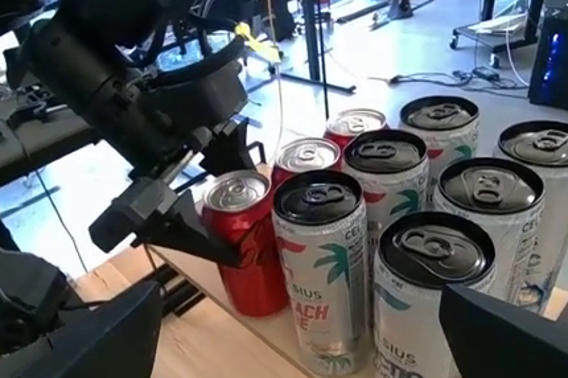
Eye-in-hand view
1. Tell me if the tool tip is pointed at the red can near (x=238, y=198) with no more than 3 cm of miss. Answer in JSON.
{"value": false}
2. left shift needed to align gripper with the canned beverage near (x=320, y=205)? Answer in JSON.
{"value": false}
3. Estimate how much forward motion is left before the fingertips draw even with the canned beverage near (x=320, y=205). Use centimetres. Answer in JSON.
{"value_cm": 14.4}
